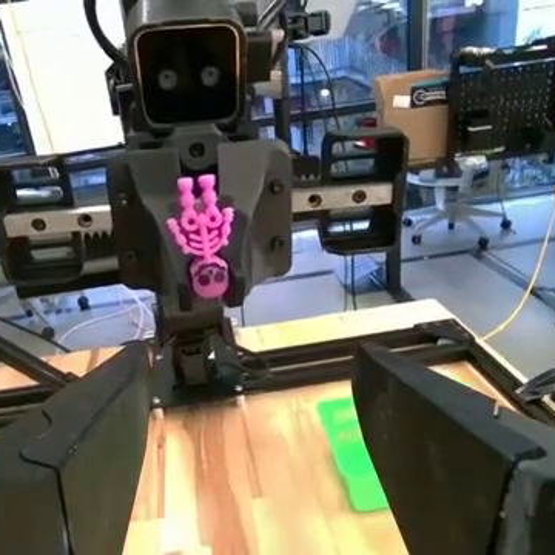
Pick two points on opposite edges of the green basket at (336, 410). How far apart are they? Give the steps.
Real size ≈ 12.4 cm
Edge pixels: (332, 399), (371, 511)
Size in pixels = √((371 - 332)² + (511 - 399)²) = 119 px
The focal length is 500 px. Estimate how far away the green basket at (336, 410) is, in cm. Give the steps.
Depth = focal length · real size / size in pixels = 500 · 12.4 / 119 = 52.1 cm
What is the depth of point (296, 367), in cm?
68.4
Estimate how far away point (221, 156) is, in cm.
20.2
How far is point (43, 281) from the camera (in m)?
0.230
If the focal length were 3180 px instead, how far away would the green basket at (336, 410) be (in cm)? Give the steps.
Depth = focal length · real size / size in pixels = 3180 · 12.4 / 119 = 331.4 cm
